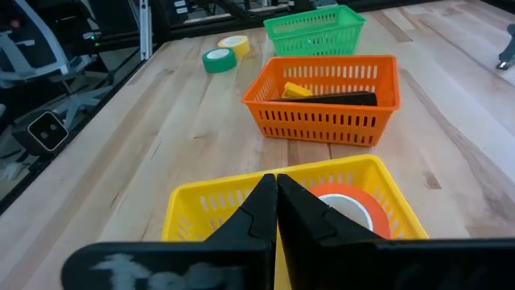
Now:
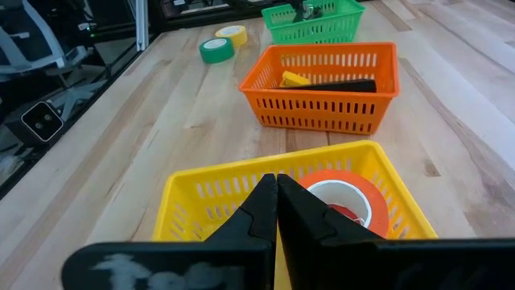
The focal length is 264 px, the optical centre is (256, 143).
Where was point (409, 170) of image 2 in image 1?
[411, 182]
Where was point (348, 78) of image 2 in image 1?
[349, 90]
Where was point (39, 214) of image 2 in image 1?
[43, 224]
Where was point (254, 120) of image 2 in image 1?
[257, 131]
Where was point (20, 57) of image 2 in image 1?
[25, 64]
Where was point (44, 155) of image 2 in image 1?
[49, 164]
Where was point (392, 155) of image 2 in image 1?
[393, 167]
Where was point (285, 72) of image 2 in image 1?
[287, 83]
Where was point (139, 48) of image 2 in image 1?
[143, 57]
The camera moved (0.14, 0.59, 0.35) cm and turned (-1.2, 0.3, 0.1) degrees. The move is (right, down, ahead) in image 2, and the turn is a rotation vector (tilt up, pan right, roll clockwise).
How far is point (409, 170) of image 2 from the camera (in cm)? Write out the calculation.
Same point in image 1: (411, 182)
Lens distortion: small
With the camera's turn undone = (411, 182) rotated by (1.2, -0.3, -0.1) degrees = (409, 176)
Parallax in y = 176 − 170 = 6 px, too small to triangulate
Depth by eye ≈ 22.7 cm
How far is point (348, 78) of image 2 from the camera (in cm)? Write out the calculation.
Same point in image 1: (349, 90)
Lens distortion: small
With the camera's turn undone = (349, 90) rotated by (1.2, -0.3, -0.1) degrees = (348, 84)
Parallax in y = 84 − 78 = 6 px, too small to triangulate
Depth by eye ≈ 32.9 cm
